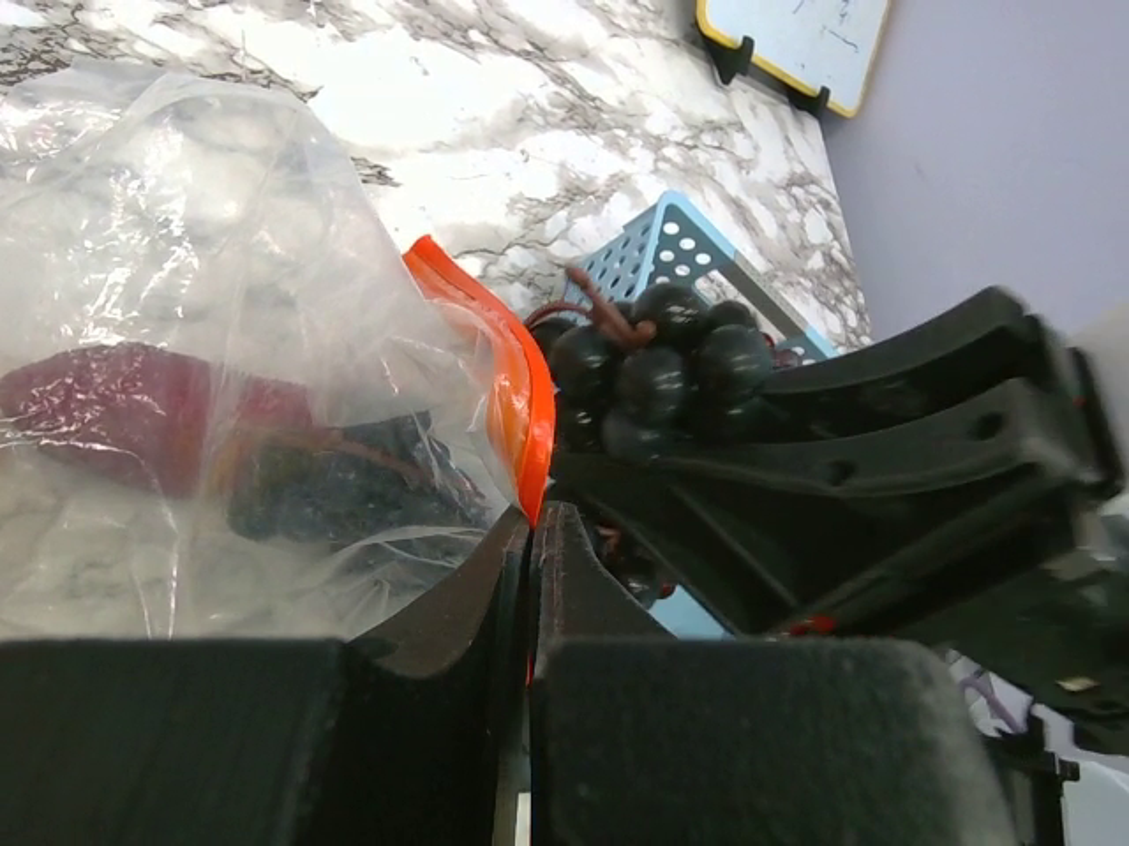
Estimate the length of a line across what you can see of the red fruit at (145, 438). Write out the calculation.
Real size ≈ 5.0 cm
Edges: (133, 486), (169, 353)
Size in pixels = √((169 - 133)² + (486 - 353)²) = 138 px
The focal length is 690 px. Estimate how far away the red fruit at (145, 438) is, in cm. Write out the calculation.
Depth = focal length · real size / size in pixels = 690 · 5.0 / 138 = 25.0 cm
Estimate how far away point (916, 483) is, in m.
0.148
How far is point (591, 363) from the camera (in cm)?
17.1
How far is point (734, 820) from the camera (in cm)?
2.8
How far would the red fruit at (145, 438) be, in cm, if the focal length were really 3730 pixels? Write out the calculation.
Depth = focal length · real size / size in pixels = 3730 · 5.0 / 138 = 135.1 cm
